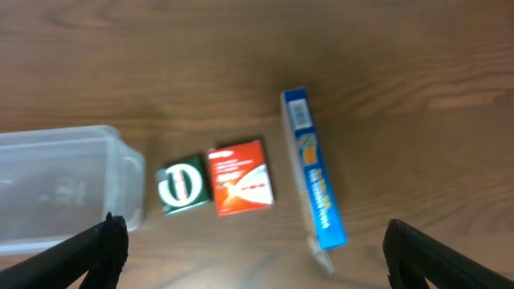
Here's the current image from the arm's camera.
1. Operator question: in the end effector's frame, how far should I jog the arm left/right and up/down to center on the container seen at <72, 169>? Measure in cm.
left: 27.4 centimetres; down: 12.5 centimetres
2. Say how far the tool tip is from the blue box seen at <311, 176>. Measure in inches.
7.1 inches
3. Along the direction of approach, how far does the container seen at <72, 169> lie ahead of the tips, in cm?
26.1 centimetres
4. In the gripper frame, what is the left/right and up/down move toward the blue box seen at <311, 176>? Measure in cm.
right: 5.7 centimetres; down: 7.0 centimetres
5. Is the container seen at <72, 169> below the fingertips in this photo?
no
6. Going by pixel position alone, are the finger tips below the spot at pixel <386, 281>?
no
